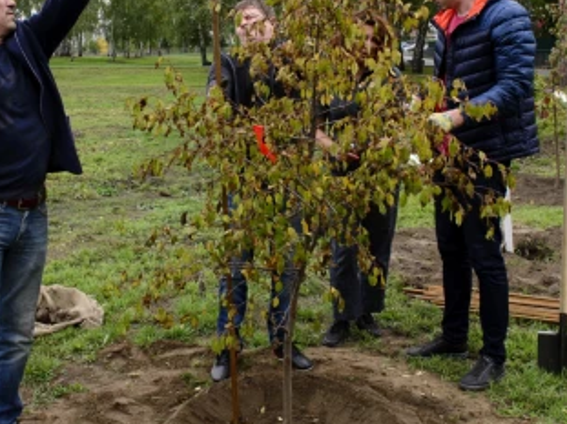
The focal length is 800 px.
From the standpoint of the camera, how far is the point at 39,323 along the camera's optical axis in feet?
17.1

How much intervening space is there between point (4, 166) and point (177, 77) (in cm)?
82

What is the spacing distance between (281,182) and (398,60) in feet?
2.12

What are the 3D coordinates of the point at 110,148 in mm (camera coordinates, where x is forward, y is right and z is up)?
(13334, -2935, 1081)

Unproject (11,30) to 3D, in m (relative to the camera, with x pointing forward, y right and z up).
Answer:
(3.29, -1.15, 0.77)

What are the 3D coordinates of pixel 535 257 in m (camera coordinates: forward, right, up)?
(6.80, 2.08, -0.37)

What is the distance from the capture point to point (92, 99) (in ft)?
79.2

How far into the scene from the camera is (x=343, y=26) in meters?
2.95

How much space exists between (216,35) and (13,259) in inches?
51.5

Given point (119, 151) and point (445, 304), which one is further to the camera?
point (119, 151)

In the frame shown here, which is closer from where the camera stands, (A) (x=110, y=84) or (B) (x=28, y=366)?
(B) (x=28, y=366)

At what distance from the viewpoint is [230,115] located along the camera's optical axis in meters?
3.18

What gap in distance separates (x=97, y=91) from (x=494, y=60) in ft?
81.0

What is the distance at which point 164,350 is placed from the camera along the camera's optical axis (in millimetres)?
4914

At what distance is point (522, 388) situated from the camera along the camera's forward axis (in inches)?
169

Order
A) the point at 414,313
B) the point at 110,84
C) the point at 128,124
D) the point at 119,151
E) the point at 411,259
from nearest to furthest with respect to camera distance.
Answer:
the point at 414,313 < the point at 411,259 < the point at 119,151 < the point at 128,124 < the point at 110,84

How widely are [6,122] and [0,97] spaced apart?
11 cm

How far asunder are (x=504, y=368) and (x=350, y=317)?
1015 mm

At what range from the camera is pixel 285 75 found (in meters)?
3.15

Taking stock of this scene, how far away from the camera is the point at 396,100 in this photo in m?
3.25

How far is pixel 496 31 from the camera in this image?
4.11 metres

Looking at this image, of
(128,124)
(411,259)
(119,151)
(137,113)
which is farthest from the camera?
(128,124)

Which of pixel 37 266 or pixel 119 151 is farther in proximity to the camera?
pixel 119 151
